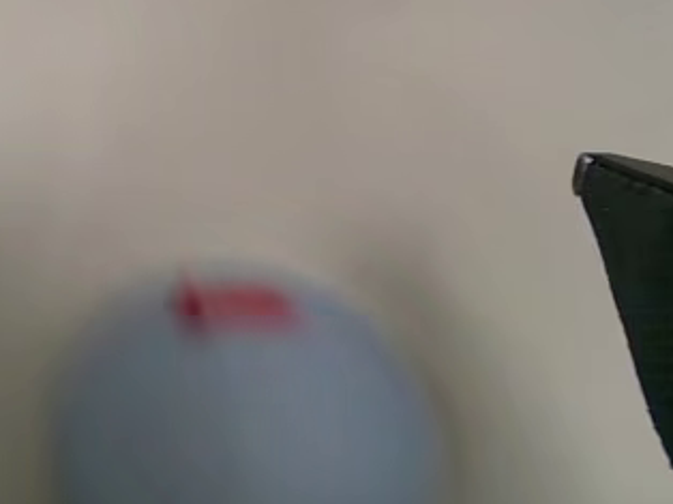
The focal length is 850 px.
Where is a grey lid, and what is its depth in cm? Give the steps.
Location: (249, 457)
Opposite edges: (52, 454), (442, 454)
Span in pixels = 442 − 52 = 390 px
Actual span ≈ 5.7 cm
Distance = focal length × actual span ÷ span in pixels = 850 × 5.7 ÷ 390 = 12.4 cm
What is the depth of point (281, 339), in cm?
13.1
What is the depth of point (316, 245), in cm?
15.6
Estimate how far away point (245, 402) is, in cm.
12.1
